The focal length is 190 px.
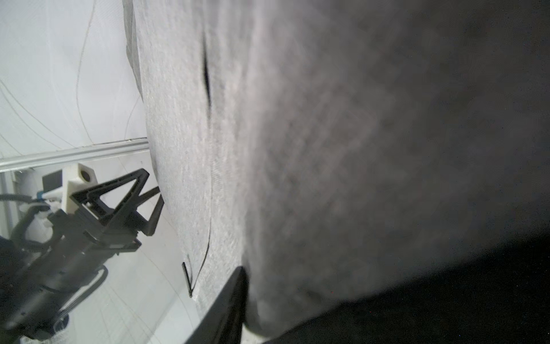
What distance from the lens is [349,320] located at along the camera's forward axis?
5.8cm

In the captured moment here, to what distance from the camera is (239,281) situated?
0.086 meters

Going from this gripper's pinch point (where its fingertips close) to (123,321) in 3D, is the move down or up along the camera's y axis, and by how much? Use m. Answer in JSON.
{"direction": "down", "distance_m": 0.331}

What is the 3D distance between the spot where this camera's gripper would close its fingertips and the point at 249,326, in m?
0.022

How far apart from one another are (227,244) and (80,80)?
540 millimetres

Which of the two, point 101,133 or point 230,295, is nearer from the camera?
point 230,295

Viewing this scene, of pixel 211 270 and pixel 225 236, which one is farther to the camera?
pixel 211 270

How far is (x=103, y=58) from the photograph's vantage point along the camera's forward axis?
39.7cm

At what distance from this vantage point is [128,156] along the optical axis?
2.208ft

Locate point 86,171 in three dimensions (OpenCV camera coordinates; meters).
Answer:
(-0.239, 0.003, 0.241)

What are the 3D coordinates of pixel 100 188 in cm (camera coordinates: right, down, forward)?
(-20.9, 2.2, 22.7)

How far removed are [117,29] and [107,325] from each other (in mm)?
655

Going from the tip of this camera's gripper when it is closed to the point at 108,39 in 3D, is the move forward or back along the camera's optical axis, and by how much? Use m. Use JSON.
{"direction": "forward", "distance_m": 0.274}

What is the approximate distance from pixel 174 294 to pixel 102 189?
1.661ft

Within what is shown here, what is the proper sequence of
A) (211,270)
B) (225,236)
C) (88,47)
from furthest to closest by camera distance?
(88,47)
(211,270)
(225,236)

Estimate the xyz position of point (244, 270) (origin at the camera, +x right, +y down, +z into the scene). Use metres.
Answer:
(-0.016, 0.046, 0.094)

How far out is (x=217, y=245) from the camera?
14.0cm

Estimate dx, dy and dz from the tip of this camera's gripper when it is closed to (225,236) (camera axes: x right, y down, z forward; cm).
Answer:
(-3.3, -1.1, 2.7)

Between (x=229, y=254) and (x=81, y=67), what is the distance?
20.56 inches

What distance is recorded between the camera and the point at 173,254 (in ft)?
2.074

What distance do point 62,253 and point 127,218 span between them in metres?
0.065

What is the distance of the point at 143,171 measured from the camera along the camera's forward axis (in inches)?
11.73

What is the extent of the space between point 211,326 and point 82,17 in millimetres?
487

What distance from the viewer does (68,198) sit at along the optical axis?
219 mm

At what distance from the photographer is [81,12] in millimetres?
313

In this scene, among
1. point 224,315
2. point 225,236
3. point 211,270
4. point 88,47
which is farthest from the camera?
point 88,47

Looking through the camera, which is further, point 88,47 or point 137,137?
point 137,137
